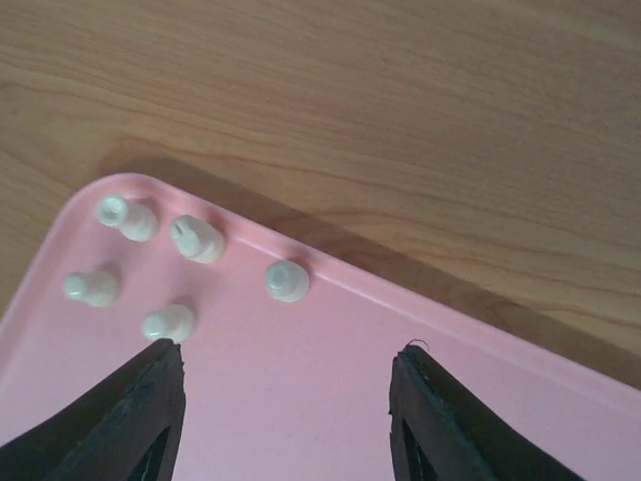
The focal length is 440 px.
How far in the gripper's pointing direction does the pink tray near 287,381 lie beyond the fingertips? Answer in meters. Looks like 0.06 m.
